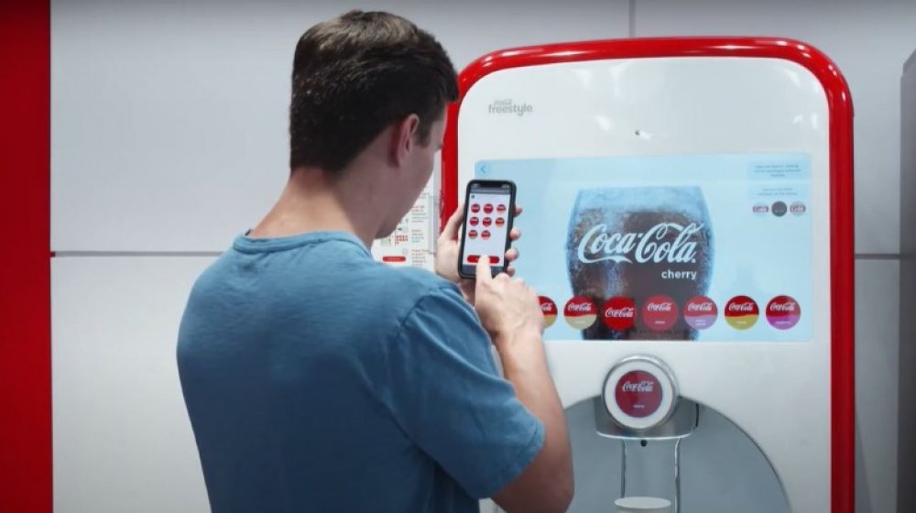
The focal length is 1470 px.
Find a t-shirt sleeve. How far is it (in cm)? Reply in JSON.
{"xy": [458, 396], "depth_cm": 159.9}
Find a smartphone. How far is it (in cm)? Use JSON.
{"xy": [486, 225], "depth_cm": 205.1}
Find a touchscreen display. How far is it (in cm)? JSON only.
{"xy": [666, 245], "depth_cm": 217.0}
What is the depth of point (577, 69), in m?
2.204
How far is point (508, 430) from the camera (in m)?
1.617
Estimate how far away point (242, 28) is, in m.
2.896
